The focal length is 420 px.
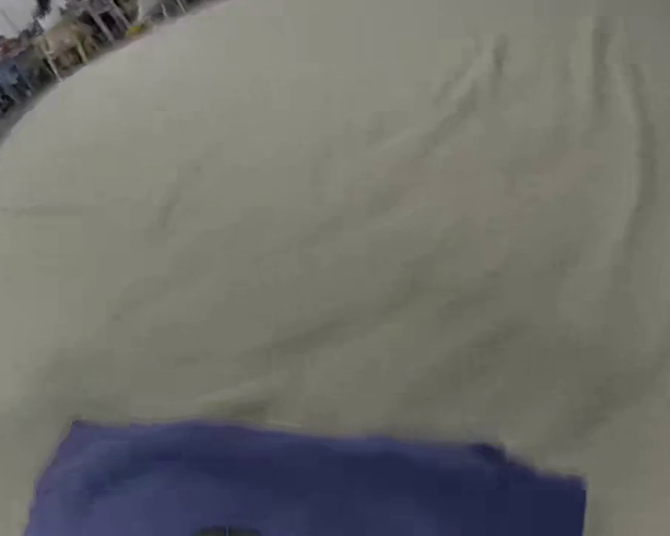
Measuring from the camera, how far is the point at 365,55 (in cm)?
46.1

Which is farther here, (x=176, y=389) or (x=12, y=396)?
(x=12, y=396)

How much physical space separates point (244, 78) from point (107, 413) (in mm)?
455

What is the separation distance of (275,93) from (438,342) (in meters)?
0.360

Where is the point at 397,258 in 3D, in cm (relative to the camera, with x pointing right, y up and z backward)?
(3.9, 0.7, -26.0)

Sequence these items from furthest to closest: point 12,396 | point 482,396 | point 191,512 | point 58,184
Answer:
1. point 58,184
2. point 12,396
3. point 482,396
4. point 191,512

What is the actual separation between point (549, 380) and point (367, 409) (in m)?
0.092

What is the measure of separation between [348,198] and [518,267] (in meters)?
0.129

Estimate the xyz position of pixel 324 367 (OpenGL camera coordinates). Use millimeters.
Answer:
(-5, -53, -223)

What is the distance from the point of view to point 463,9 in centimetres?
48.7

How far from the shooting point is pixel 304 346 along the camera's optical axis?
9.26 inches

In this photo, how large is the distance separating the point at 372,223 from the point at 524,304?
113mm

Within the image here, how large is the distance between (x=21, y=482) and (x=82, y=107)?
85.2cm

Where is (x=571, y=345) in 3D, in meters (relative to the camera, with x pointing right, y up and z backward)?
(0.122, -0.033, -0.195)

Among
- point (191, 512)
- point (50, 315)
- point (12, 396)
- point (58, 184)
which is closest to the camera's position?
point (191, 512)

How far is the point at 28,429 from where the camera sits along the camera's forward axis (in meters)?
0.249

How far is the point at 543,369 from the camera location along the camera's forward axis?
0.627 ft

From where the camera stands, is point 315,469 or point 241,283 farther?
point 241,283

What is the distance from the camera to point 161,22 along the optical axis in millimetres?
3997

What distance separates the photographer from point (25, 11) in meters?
5.619

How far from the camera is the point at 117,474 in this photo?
0.195m

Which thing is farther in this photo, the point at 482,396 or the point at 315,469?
the point at 482,396

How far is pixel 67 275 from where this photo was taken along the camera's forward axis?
0.366m
